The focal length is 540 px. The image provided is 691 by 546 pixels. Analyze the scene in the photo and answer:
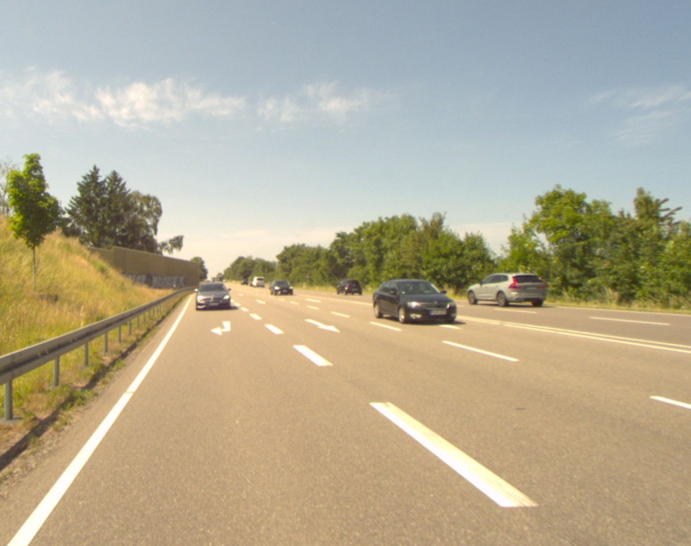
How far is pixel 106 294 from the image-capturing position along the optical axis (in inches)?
1116

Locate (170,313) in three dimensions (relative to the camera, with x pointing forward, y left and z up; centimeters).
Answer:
(2565, 881, -204)

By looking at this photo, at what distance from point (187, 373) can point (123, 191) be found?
237 feet

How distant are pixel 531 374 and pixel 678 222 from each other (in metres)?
26.2

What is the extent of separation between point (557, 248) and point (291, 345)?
88.5ft

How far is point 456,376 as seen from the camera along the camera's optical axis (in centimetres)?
943

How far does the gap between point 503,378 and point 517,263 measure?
31436 millimetres

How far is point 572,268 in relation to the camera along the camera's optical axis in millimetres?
35155

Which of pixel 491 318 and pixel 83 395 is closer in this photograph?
pixel 83 395

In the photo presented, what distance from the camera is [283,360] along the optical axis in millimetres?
10907

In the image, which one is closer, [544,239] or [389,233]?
[544,239]

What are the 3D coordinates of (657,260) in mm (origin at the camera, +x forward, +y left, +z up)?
(30568, -14288, 570)

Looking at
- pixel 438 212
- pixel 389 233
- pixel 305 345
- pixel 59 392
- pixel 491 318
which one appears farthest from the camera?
pixel 389 233

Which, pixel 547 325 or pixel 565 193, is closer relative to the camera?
pixel 547 325

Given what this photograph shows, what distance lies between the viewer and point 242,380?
28.9 feet

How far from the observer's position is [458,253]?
5031 cm

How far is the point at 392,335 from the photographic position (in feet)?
51.9

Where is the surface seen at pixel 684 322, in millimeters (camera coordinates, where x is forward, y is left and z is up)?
(19402, -9784, -1548)

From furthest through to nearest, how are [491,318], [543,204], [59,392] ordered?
[543,204]
[491,318]
[59,392]

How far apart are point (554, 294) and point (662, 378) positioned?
1707 cm

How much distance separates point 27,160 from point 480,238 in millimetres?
40009

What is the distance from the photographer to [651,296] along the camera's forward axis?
2992 centimetres

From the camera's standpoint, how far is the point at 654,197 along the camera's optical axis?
35.1 m
